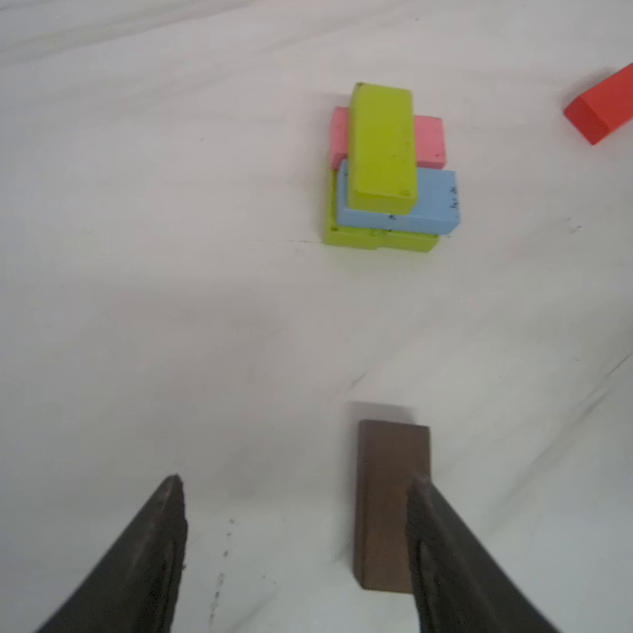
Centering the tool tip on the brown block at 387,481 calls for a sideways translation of 4 cm to the right.
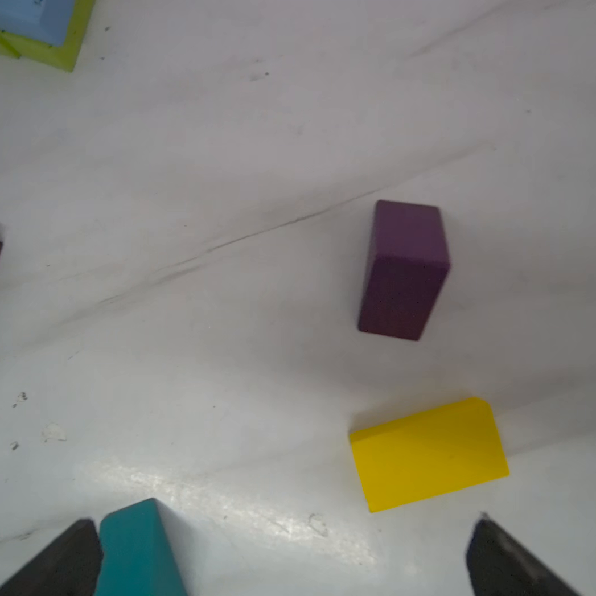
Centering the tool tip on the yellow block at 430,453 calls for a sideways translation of 6 cm to the right.
